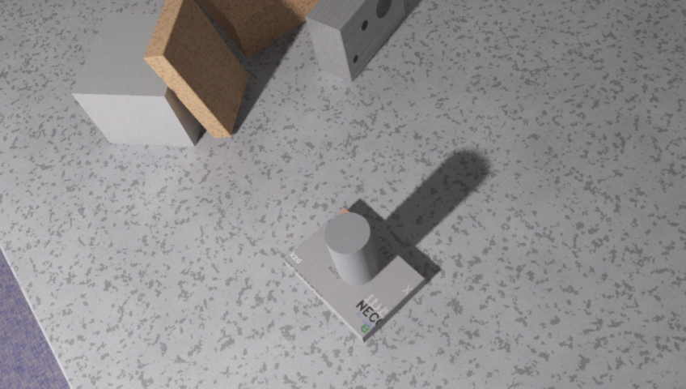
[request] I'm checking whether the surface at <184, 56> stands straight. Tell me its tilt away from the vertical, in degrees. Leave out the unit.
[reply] 12
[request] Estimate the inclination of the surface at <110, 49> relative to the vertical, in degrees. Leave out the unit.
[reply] 90
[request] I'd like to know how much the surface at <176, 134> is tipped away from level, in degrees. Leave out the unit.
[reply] 90
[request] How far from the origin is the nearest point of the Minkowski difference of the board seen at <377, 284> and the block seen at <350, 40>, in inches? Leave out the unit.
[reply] 4
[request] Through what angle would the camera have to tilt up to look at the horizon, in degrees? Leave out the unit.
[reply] 58
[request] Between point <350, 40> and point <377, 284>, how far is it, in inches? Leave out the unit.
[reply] 7
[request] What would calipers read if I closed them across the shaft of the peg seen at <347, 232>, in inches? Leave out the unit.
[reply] 1
